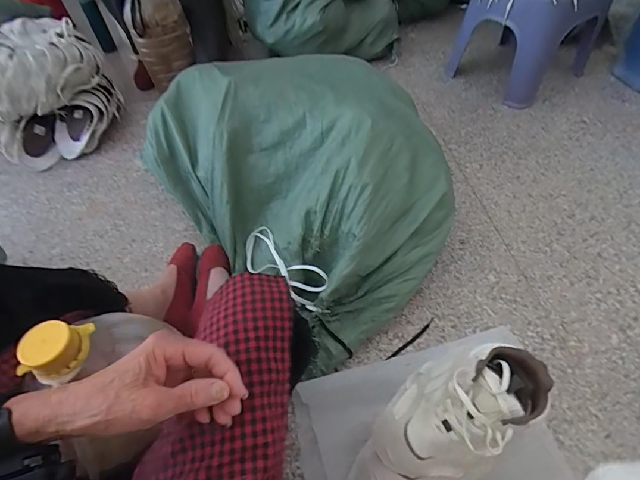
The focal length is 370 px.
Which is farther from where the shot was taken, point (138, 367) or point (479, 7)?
point (479, 7)

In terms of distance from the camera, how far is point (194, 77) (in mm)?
876

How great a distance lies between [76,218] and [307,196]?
2.258ft

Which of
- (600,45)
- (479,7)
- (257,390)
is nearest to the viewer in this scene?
(257,390)

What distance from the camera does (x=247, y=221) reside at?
33.34 inches

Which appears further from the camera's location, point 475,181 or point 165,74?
point 165,74

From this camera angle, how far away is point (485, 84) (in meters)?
1.378

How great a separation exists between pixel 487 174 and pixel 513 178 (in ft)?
0.234

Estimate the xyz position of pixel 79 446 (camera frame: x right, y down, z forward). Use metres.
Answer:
(-0.264, 0.226, 0.405)

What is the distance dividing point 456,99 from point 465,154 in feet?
1.001

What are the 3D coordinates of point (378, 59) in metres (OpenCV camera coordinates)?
(0.237, -0.726, 1.487)

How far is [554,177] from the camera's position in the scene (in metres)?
1.058

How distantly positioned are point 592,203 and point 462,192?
0.335 m

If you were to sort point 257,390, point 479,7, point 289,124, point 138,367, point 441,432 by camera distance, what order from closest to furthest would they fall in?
point 138,367 < point 257,390 < point 441,432 < point 289,124 < point 479,7

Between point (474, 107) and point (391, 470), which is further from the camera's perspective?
point (474, 107)

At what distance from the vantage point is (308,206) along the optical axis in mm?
726

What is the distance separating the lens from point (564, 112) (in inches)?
48.73

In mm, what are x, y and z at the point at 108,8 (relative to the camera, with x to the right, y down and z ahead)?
(-656, -719, 1152)

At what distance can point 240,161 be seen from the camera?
2.577 feet

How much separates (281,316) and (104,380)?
0.170 metres

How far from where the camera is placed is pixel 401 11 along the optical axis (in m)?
1.669

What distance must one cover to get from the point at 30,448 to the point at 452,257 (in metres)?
0.835

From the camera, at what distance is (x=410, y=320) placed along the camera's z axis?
811 mm
